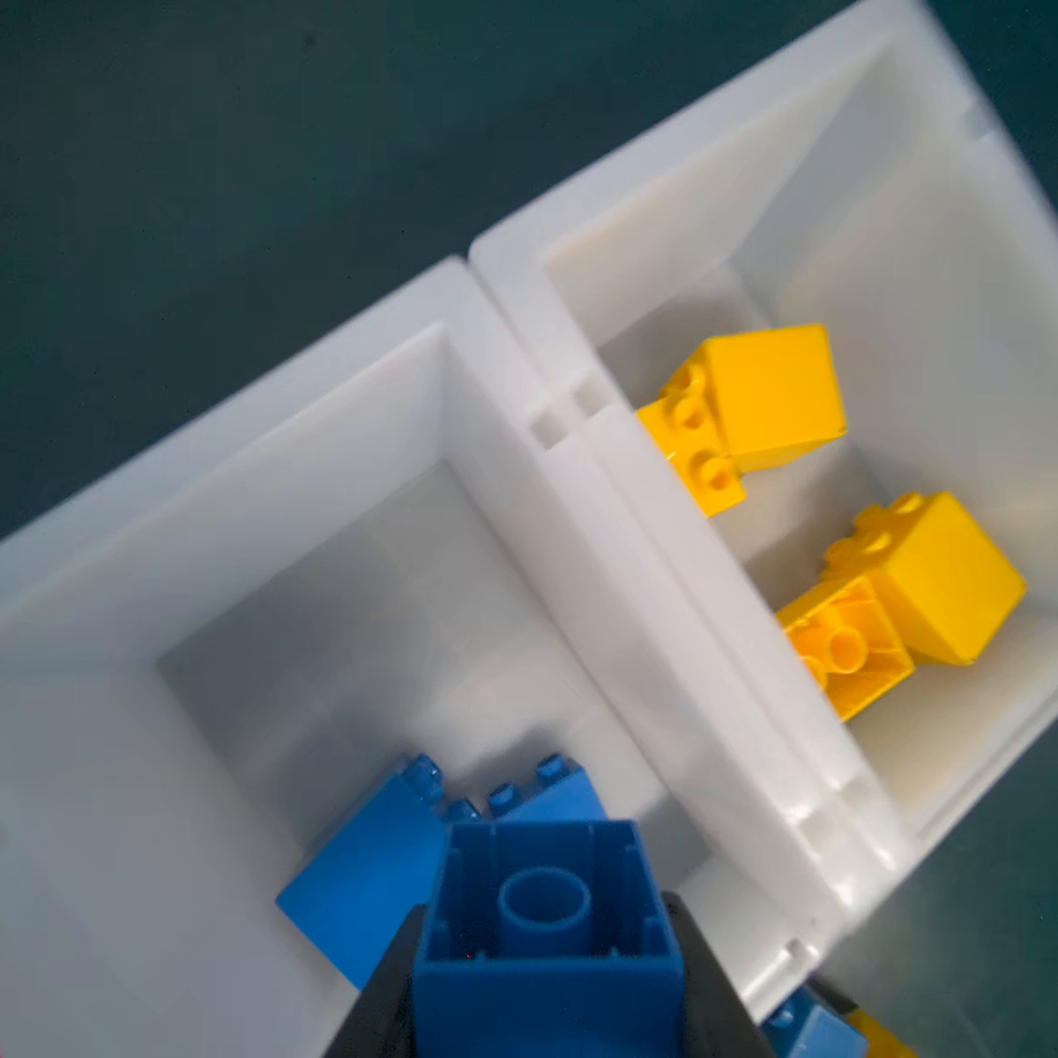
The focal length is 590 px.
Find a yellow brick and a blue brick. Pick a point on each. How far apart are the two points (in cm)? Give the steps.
Yellow brick: at (946, 582), depth ≈ 17.1 cm
Blue brick: at (558, 799), depth ≈ 16.6 cm
Difference across the image ≈ 12.6 cm
Depth difference = 17.1 − 16.6 = 0.5 cm
Total distance = √(difference across the image² + depth difference²) = √(12.6² + 0.5²) = 12.6 cm
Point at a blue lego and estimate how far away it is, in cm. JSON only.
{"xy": [599, 994], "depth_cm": 7.1}
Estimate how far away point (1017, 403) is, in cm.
15.0
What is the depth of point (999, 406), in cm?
15.4
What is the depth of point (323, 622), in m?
0.17
